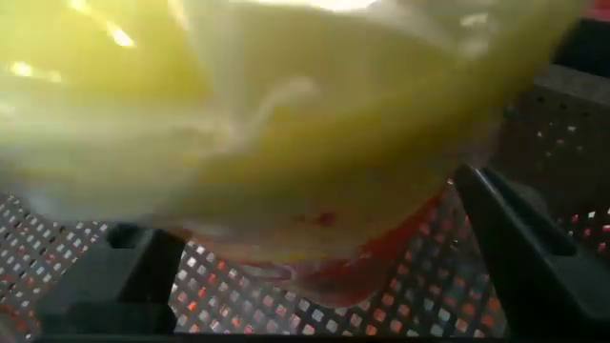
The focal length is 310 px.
Can you see whether the surface at (184, 267) or the surface at (564, 150) is farther from the camera? Tell me briefly. The more distant is the surface at (184, 267).
From where this photo was taken, how far away is the surface at (592, 84)? (in inches) Tell me briefly. Somewhere near 6.1 inches.
What is the depth value of the surface at (232, 285)? (in inches) Tell me briefly. 8.6 inches.
How far off is the surface at (447, 321) from whoever took this picture? (in inches) Tell me briefly. The camera is 7.4 inches from the surface at (447, 321).
I want to know how far the surface at (581, 198) is from the camera. (in inches) Tell me briefly. Estimated at 6.9 inches.
